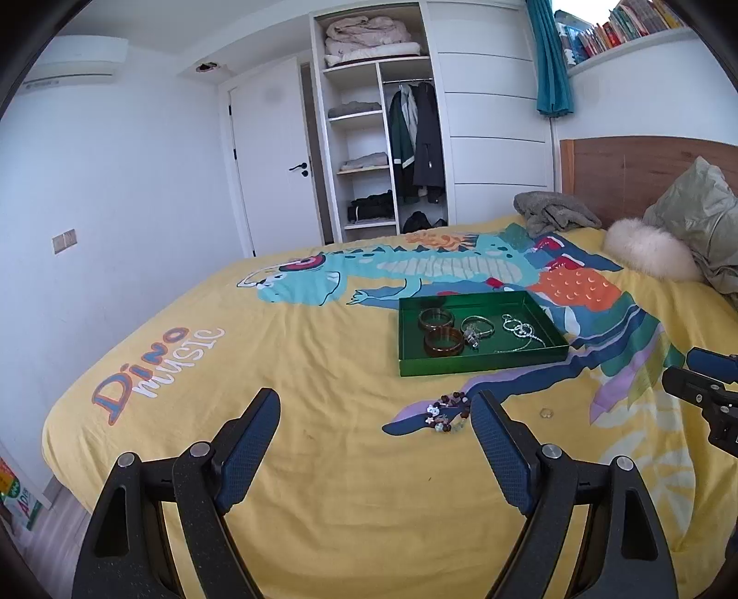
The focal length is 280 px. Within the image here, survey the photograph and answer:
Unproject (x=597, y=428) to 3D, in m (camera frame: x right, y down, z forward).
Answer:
(0.300, 0.155, 0.272)

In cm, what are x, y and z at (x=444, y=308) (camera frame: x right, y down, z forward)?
(15.5, -1.1, 62.2)

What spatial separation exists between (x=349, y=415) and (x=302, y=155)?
6.849ft

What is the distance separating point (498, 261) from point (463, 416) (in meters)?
0.65

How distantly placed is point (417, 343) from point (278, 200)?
2.12m

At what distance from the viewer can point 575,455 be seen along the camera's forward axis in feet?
0.84

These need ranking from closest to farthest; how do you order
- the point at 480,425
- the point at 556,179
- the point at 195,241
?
the point at 480,425 < the point at 556,179 < the point at 195,241

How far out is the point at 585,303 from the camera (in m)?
0.51

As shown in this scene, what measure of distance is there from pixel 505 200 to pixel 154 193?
2.36m

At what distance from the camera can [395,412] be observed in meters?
0.39

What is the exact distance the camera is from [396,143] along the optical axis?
1555mm

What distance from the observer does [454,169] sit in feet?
4.92

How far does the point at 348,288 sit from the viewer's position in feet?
2.58

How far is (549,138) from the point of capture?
1.28 m

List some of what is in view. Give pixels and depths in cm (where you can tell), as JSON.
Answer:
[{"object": "beaded bracelet", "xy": [444, 413]}, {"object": "small clear ring", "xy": [546, 413]}, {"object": "green tray", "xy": [479, 366], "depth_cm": 43.0}]

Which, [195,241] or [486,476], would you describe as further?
[195,241]

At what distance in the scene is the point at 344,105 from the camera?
146.0 cm

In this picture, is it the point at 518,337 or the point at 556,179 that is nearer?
the point at 518,337
